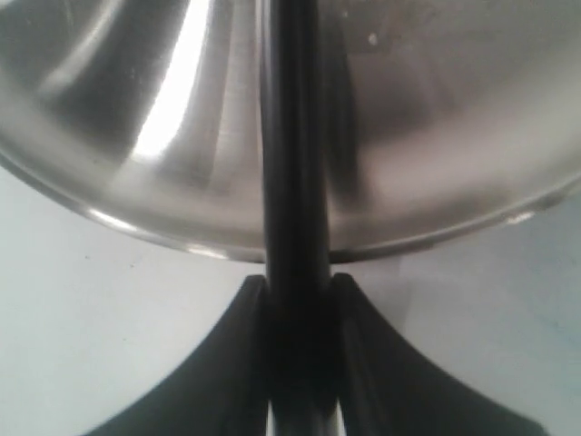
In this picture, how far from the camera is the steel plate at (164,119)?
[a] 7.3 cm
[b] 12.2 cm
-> b
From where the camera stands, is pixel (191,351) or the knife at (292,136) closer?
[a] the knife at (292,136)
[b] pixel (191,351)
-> a
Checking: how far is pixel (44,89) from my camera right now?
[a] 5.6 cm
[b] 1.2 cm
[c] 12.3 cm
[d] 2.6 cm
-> c
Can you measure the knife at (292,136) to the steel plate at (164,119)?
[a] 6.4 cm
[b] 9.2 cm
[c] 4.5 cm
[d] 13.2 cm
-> c
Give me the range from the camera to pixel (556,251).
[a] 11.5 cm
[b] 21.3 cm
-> a
